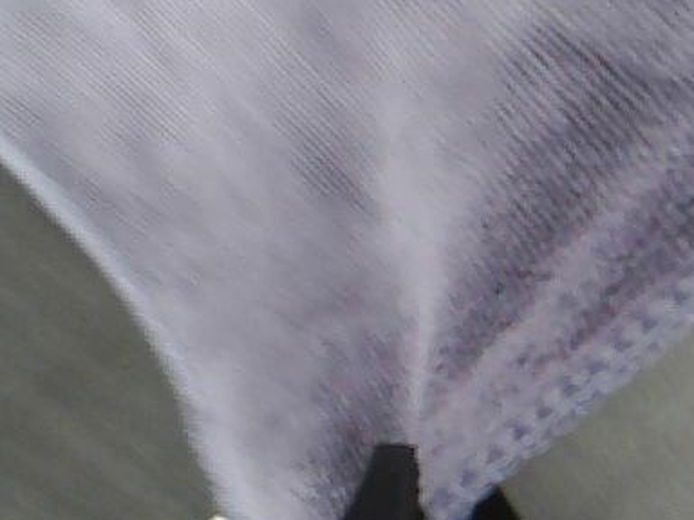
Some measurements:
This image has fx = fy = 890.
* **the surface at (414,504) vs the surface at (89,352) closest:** The surface at (414,504)
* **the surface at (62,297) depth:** 22 centimeters
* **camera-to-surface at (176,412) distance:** 22 centimeters
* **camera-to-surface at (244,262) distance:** 20 centimeters
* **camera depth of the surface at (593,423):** 21 centimeters
